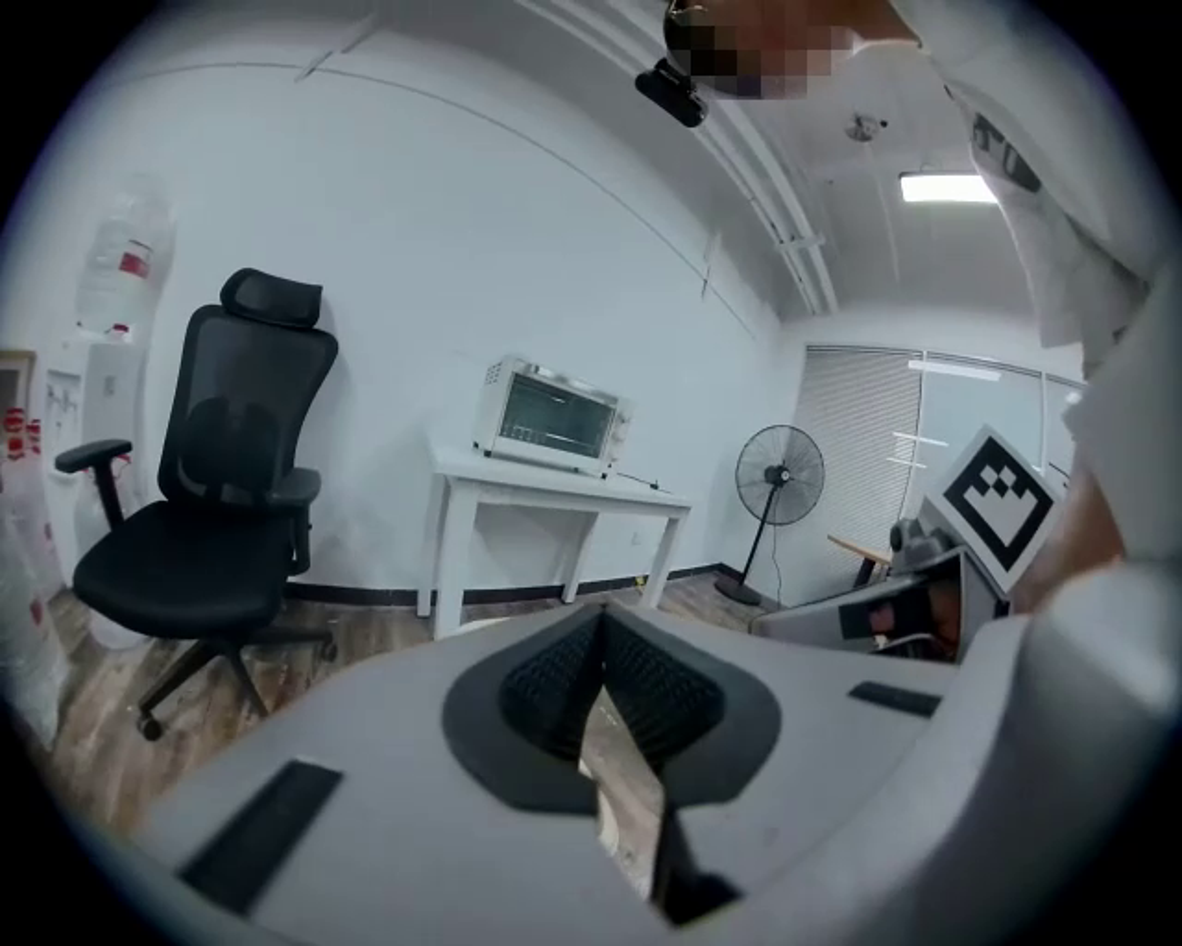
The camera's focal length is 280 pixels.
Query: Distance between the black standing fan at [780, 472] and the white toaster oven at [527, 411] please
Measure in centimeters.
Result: ~203.0 centimeters
